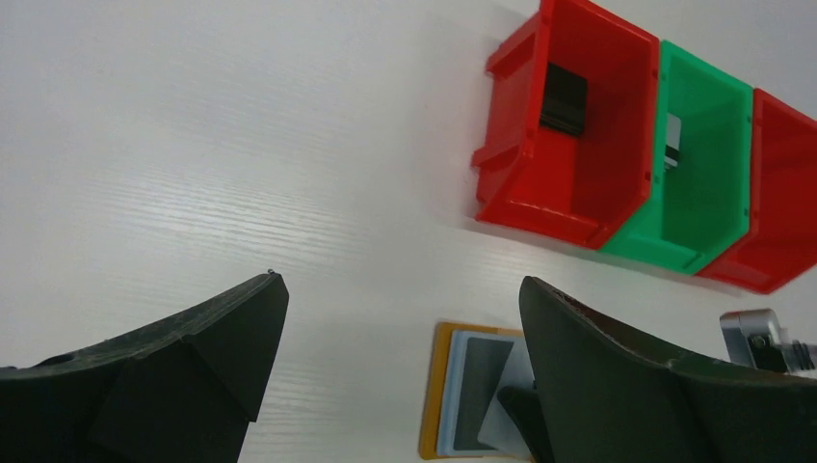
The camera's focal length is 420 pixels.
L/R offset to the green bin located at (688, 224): 26.9 centimeters to the right
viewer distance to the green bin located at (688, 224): 40.2 centimeters
